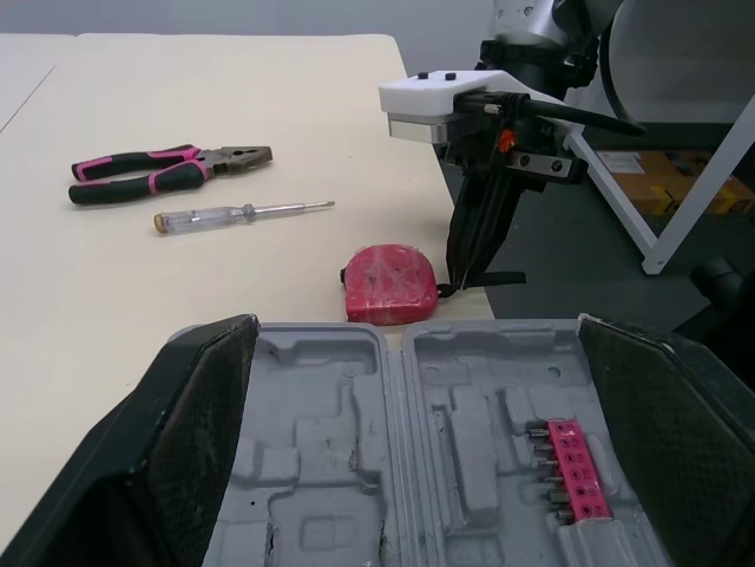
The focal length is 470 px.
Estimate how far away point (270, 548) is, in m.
0.196
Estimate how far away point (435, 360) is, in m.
0.266
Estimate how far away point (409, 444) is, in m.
0.219
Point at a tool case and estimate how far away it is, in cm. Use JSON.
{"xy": [386, 457], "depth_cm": 21.4}
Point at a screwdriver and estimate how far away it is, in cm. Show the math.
Position in the image: (197, 219)
Opposite edges: (155, 224), (333, 205)
Size in pixels = √((333 − 155)² + (224 − 205)²) = 179 px
True size ≈ 13.1 cm
Distance = focal length × true size ÷ size in pixels = 470 × 13.1 ÷ 179 = 34.4 cm
